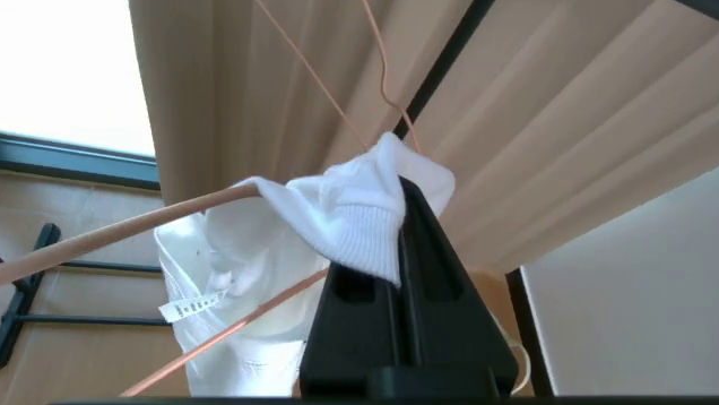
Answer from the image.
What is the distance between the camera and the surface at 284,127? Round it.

approximately 0.57 m

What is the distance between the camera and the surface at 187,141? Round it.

approximately 0.57 m

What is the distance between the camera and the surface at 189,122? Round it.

approximately 0.54 m

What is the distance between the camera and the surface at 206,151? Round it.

approximately 0.60 m

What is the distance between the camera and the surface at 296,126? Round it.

approximately 0.56 m

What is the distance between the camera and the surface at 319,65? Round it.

approximately 0.48 m

